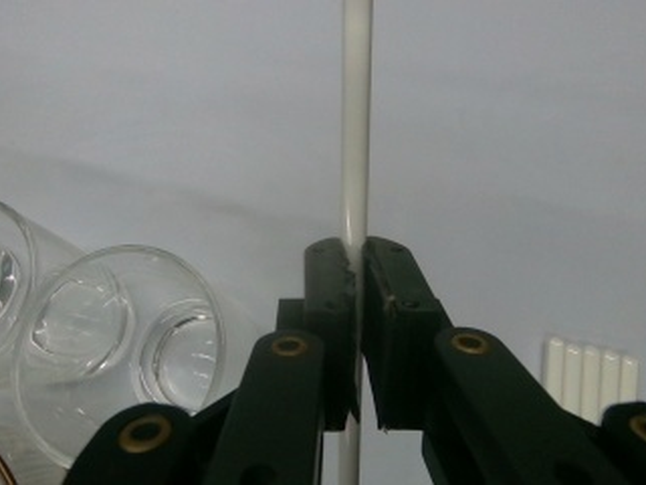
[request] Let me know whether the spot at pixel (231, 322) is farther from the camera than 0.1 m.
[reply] Yes
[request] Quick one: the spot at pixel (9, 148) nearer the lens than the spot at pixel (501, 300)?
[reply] No
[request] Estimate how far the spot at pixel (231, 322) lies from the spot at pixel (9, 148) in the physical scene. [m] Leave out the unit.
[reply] 0.189
